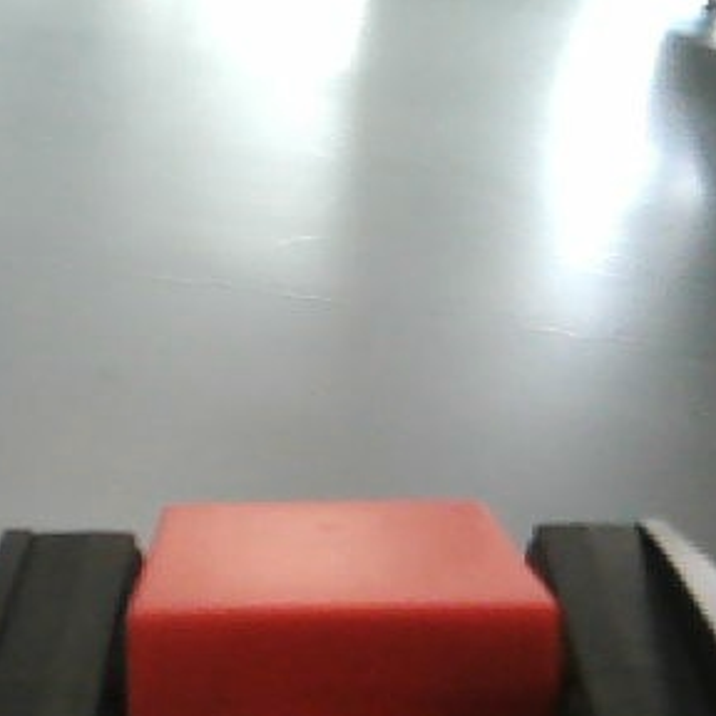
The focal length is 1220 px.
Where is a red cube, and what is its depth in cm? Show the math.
Pixel: (344, 677)
Edge pixels: (130, 707), (553, 707)
Size in pixels = 553 - 130 = 423 px
Real size ≈ 3.1 cm
Depth = focal length · real size / size in pixels = 1220 · 3.1 / 423 = 8.9 cm
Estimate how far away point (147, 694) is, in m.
0.091
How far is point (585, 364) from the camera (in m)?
2.063
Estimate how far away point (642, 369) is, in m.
2.067
